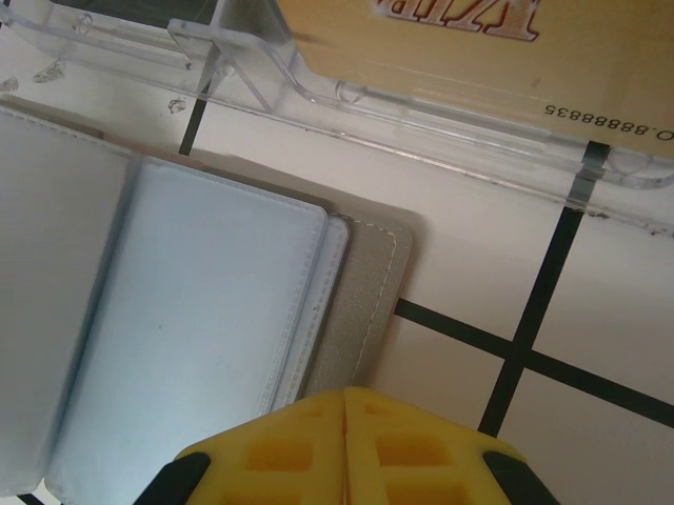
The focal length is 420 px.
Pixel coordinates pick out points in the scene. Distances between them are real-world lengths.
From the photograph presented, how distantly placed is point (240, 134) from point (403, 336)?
0.068 m

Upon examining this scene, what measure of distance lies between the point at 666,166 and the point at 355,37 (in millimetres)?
65

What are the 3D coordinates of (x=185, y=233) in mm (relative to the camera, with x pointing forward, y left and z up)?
(104, 38, 6)

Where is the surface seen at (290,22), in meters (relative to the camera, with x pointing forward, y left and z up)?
(0.088, 0.010, 0.050)

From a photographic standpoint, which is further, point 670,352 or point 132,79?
point 132,79

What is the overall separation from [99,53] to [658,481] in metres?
0.181

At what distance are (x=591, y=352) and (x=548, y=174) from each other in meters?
0.037

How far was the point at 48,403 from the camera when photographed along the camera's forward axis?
0.373 feet

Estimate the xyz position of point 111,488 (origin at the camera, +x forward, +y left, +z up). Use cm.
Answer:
(10.8, 5.9, -6.1)

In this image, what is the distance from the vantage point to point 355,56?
0.291 feet

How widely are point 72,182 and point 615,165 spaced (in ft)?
0.443

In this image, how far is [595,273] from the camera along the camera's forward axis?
3.23 inches

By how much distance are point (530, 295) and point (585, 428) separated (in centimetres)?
2.8

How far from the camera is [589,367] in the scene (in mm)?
81

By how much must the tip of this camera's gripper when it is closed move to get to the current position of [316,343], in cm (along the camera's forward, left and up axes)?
(0.3, 0.7, 1.4)

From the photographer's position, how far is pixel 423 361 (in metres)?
0.092

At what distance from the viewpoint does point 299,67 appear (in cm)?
10.5

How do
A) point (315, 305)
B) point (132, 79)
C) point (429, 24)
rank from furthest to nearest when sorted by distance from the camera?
point (132, 79) → point (315, 305) → point (429, 24)

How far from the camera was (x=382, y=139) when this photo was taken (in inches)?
3.85

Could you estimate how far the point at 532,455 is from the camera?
84 millimetres

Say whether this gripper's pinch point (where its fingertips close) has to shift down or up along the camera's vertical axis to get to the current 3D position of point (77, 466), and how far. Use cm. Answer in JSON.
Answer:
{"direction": "down", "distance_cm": 2.3}

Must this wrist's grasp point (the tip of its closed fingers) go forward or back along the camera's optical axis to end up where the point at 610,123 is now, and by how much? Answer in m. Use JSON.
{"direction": "back", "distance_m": 0.018}

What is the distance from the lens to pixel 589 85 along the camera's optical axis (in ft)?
0.227

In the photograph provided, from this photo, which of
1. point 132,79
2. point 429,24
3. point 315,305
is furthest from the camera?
point 132,79

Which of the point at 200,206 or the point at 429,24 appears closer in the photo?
the point at 429,24

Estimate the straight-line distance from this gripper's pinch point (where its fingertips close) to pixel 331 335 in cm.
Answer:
1.7

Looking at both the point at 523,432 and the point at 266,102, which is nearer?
the point at 523,432
